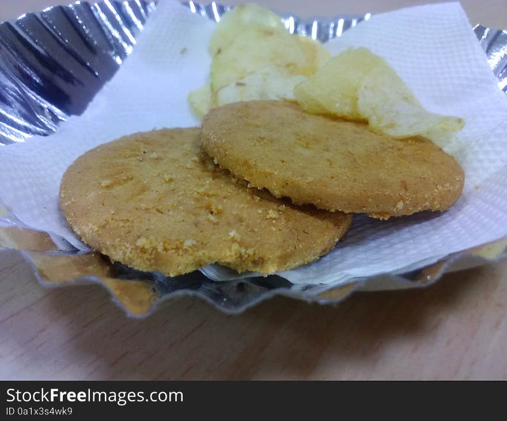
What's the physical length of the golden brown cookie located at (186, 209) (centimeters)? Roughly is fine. roughly 6 cm
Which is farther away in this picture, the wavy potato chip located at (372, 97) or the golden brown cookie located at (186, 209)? the wavy potato chip
